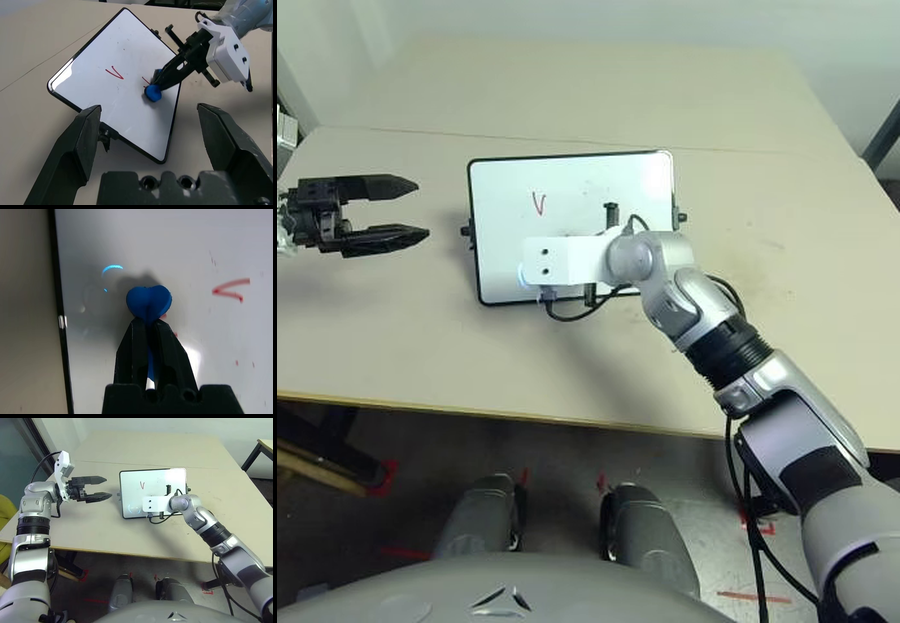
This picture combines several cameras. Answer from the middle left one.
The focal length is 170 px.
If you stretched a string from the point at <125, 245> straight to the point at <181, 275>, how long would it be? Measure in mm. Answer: Approx. 50 millimetres.
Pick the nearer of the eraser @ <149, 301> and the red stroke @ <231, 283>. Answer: The eraser.
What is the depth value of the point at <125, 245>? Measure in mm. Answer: Approx. 128 millimetres.
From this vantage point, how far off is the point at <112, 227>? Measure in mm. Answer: Approx. 125 millimetres.
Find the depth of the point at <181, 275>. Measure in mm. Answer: Approx. 135 millimetres.
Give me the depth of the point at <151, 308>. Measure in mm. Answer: Approx. 117 millimetres.
